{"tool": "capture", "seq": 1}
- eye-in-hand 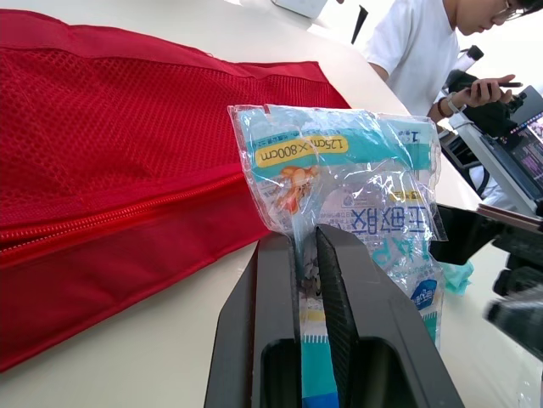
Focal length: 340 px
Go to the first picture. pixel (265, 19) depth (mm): 507
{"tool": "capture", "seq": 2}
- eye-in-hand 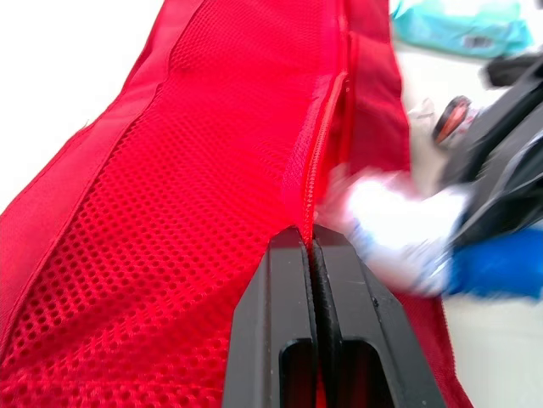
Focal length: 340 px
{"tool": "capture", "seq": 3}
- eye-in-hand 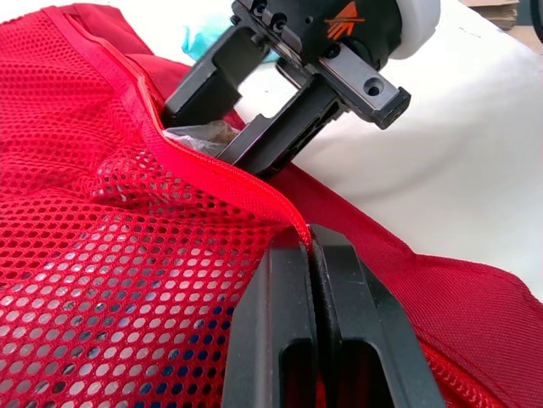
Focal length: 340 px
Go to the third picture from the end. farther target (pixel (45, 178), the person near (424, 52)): person near (424, 52)
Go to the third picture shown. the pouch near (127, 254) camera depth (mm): 110
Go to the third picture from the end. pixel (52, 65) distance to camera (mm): 187
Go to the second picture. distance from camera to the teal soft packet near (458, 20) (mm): 244
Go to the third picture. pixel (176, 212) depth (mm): 120
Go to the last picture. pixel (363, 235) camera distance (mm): 144
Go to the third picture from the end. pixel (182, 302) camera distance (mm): 171
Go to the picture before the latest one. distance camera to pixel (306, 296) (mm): 64
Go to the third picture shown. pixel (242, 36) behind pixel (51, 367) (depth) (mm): 47
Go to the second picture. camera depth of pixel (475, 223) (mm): 96
